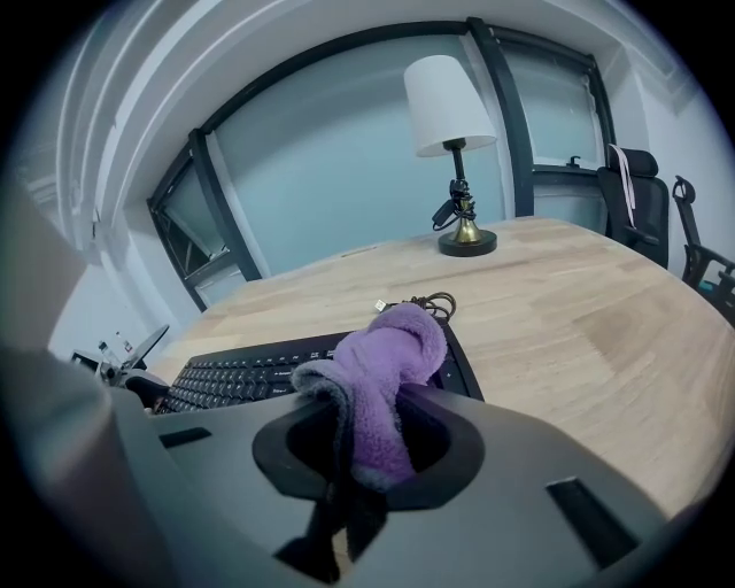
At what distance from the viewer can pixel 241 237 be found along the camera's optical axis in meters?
0.951

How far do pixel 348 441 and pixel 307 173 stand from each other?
1.030 meters

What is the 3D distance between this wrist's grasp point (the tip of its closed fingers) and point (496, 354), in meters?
0.123

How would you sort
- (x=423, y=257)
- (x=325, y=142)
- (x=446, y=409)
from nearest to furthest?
1. (x=446, y=409)
2. (x=423, y=257)
3. (x=325, y=142)

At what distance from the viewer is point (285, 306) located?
13.98 inches

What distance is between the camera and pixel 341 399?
0.240 feet

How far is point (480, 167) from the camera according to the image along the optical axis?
2.097 feet

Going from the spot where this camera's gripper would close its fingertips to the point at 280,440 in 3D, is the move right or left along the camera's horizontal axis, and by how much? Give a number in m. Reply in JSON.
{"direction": "left", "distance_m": 0.022}

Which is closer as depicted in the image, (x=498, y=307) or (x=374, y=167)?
(x=498, y=307)

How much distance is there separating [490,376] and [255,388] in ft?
0.712

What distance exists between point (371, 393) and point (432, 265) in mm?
286

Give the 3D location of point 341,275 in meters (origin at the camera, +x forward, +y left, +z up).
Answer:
(0.411, 0.068, 0.050)

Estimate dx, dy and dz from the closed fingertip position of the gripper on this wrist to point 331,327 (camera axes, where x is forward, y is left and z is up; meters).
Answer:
(0.133, 0.048, 0.007)

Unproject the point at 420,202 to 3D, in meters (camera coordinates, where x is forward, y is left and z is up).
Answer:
(0.777, -0.252, 0.461)

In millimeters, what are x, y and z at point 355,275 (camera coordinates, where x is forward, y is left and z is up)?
(385, 33, 47)

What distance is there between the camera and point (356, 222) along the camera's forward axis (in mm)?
866

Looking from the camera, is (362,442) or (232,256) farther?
(232,256)

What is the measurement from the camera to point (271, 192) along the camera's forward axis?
0.818 meters

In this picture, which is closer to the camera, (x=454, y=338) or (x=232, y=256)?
(x=454, y=338)

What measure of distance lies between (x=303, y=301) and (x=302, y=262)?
2.540 feet

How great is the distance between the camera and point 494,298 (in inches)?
7.54

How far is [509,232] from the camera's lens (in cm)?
36.0

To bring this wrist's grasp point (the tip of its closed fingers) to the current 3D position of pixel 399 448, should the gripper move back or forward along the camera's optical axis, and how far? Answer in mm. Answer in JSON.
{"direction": "back", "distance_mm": 40}

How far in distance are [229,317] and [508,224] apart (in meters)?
0.857

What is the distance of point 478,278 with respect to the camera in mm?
238

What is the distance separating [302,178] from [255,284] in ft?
1.946

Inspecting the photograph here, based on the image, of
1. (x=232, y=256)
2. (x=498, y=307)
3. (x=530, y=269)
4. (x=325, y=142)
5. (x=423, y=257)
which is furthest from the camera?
(x=232, y=256)
